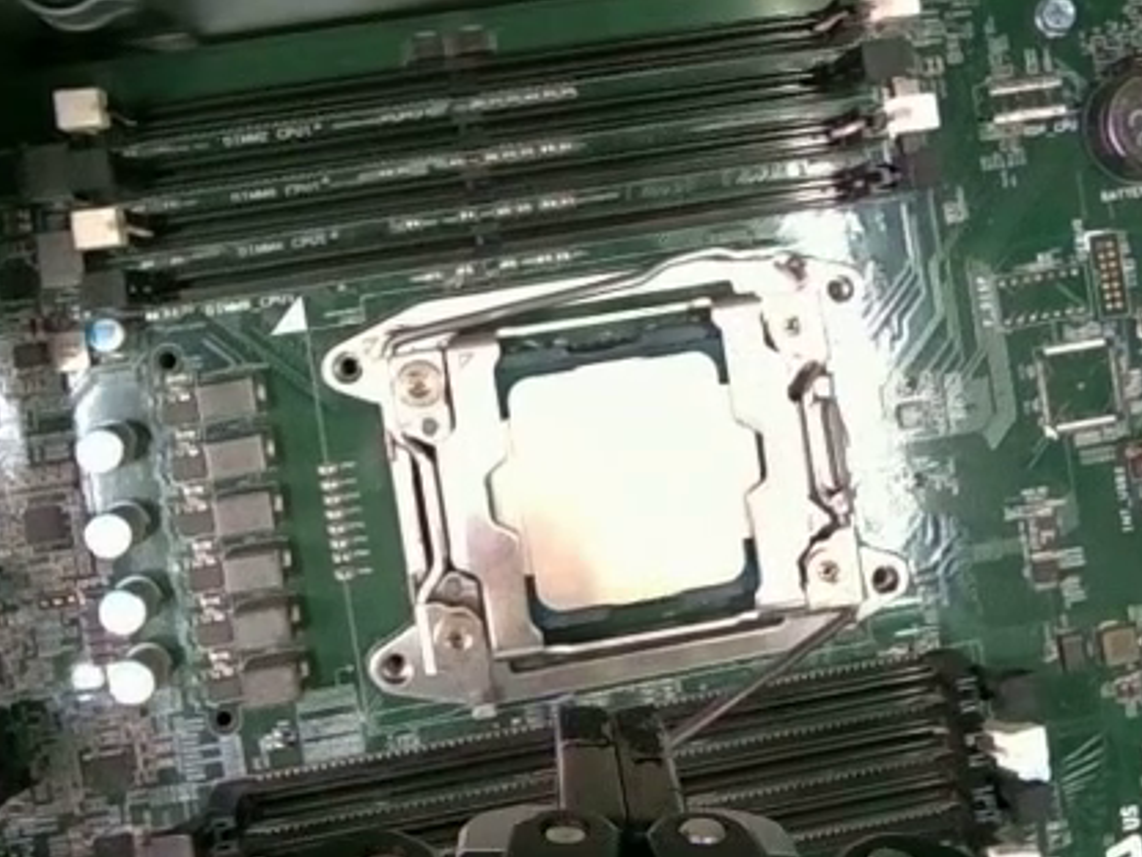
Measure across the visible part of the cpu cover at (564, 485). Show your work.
Physical span ≈ 8.4 cm
Endpoints: (400, 514), (849, 437)
Span in the image = √((849 − 400)² + (514 − 437)²) = 456 px
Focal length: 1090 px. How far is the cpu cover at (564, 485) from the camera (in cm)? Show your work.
Distance = focal length × physical span / span in the image = 1090 × 8.4 / 456 = 20.1 cm
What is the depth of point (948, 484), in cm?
20.9
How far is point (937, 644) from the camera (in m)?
0.208
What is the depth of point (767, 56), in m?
0.206
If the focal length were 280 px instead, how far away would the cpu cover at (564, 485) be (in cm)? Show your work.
Distance = focal length × physical span / span in the image = 280 × 8.4 / 456 = 5.2 cm
